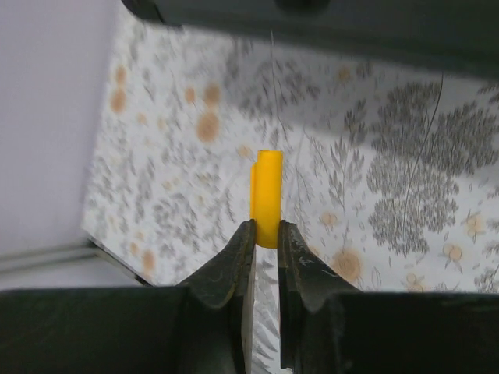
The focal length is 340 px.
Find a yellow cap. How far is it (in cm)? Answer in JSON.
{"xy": [267, 167], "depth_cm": 14.0}
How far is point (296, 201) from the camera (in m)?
0.363
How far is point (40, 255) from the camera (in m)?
0.547
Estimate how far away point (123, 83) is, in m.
0.521
